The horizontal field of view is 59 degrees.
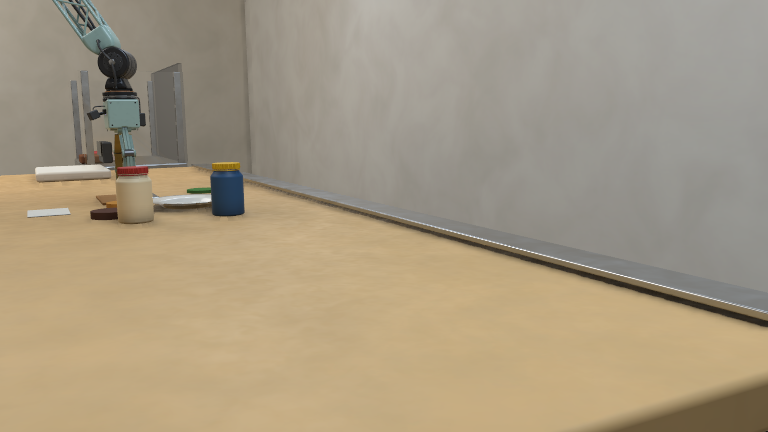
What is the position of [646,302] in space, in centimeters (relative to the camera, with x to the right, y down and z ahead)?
(33.2, 10.9, 86.1)

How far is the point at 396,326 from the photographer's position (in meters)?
0.779

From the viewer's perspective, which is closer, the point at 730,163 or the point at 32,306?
the point at 32,306

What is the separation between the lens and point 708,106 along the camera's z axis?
1.945 m

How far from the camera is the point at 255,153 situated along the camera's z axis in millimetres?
5915

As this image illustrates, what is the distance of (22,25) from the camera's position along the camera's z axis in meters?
5.112

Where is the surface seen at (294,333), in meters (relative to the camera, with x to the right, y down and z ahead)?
(-0.100, 0.131, 0.759)

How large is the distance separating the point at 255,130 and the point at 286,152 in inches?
31.47

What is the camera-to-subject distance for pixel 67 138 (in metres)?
5.344

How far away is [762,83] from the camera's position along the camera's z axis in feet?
5.897

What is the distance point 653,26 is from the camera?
2.092m

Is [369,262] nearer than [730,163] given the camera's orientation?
Yes

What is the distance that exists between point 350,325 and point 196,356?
7.06 inches

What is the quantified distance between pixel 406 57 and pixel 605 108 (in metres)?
1.394

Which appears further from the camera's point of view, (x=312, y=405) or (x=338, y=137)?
(x=338, y=137)

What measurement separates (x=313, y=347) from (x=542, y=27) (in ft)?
6.941

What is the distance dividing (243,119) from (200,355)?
546.4cm

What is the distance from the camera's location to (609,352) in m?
0.683

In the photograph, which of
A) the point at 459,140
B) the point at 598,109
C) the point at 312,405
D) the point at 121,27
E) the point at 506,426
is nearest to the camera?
the point at 506,426

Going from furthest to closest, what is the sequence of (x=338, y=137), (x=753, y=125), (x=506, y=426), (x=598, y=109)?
(x=338, y=137) → (x=598, y=109) → (x=753, y=125) → (x=506, y=426)

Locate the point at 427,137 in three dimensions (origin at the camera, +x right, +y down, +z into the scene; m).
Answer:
(0.213, -0.384, 3.334)

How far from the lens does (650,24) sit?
2101 millimetres

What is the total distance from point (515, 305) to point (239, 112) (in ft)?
17.642
